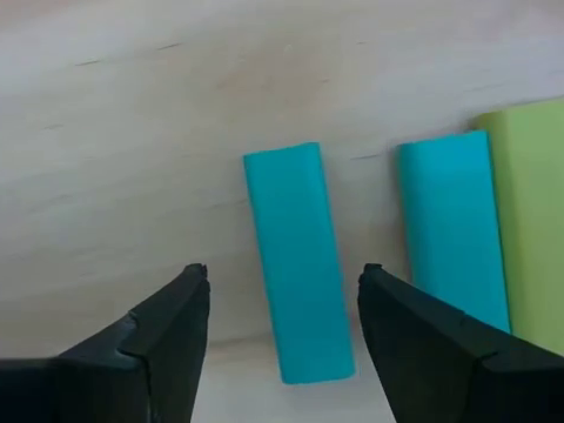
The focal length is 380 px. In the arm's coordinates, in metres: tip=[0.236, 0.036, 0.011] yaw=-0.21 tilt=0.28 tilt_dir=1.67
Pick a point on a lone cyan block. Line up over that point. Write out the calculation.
Lone cyan block: at (299, 263)
Where the gripper would land: (285, 271)
Gap right in the picture ~ 0.004 m
Gap up in the picture ~ 0.003 m
Picture right, in the arm's axes = (cos(yaw), sin(yaw)) = (cos(-0.21), sin(-0.21)) = (0.978, -0.208)
Picture up, in the arm's axes = (-sin(yaw), cos(yaw)) = (0.208, 0.978)
Move = gap right * picture right + gap up * picture up = 0.004 * (0.978, -0.208) + 0.003 * (0.208, 0.978) = (0.005, 0.002) m
New position = tip + move = (0.236, 0.036) + (0.005, 0.002) = (0.241, 0.038) m
Length of the move = sqrt(0.005**2 + 0.002**2) = 0.005 m
Lined up before the move (within 0.02 m)? 0.005 < 0.02, so yes
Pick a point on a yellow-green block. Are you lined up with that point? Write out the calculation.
Yellow-green block: at (541, 223)
Where the gripper would land: (285, 271)
Gap right in the picture ~ 0.075 m
Gap up in the picture ~ 0.016 m
Picture right, in the arm's axes = (cos(yaw), sin(yaw)) = (cos(-0.21), sin(-0.21)) = (0.978, -0.208)
Picture up, in the arm's axes = (-sin(yaw), cos(yaw)) = (0.208, 0.978)
Move = gap right * picture right + gap up * picture up = 0.075 * (0.978, -0.208) + 0.016 * (0.208, 0.978) = (0.077, 0.000) m
New position = tip + move = (0.236, 0.036) + (0.077, 0.000) = (0.313, 0.036) m
Length of the move = sqrt(0.077**2 + 0.000**2) = 0.077 m
Lined up (within 0.02 m)? 0.077 >= 0.02, so no
